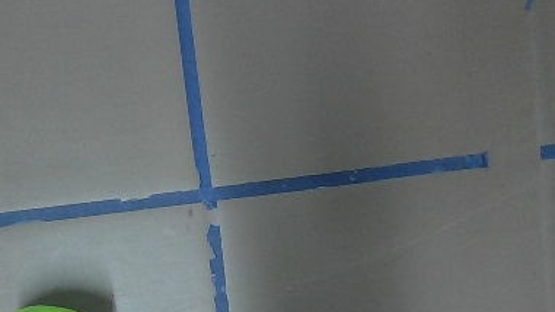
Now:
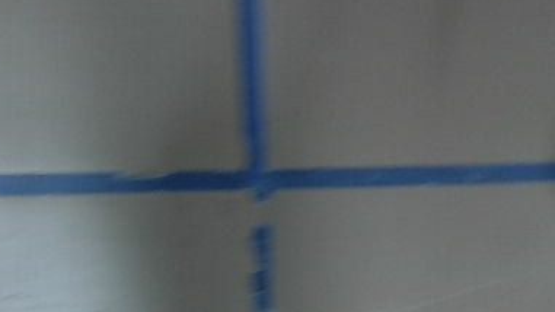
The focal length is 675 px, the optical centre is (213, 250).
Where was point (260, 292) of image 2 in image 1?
[216, 274]
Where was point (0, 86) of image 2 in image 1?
[44, 153]
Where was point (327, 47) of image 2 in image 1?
[239, 107]
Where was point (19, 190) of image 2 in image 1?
[59, 216]
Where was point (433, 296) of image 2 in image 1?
[343, 266]
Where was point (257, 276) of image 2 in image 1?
[213, 262]
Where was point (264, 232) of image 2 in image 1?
[216, 230]
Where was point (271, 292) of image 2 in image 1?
[228, 271]
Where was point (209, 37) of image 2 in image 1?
[165, 110]
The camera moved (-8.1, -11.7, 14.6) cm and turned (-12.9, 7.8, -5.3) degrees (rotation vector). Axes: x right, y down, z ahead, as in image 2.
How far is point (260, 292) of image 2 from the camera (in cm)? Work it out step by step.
In image 1: (216, 274)
Lens distortion: small
With the camera's turn undone = (216, 274) rotated by (12.9, -7.8, 5.3) degrees = (127, 116)
Disparity in y = 116 - 292 = -176 px
Pixels from centre = 116 - 250 = -134 px
Depth = (focal length × move down - pixels from centre × move ahead) / disparity = (675 × (-11.7) - (-134) × 14.6) / (-176) = (-7897.5 - (-1956.4)) / (-176) = -5941.1 / (-176) = 33.8 cm
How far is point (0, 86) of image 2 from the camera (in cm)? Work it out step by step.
In image 1: (44, 153)
Lens distortion: small
With the camera's turn undone = (44, 153) rotated by (12.9, -7.8, 5.3) degrees = (-54, -41)
Disparity in y = -41 - 86 = -127 px
Pixels from centre = -41 - 250 = -291 px
Depth = (focal length × move down - pixels from centre × move ahead) / disparity = (675 × (-11.7) - (-291) × 14.6) / (-127) = (-7897.5 - (-4248.6)) / (-127) = -3648.9 / (-127) = 28.7 cm
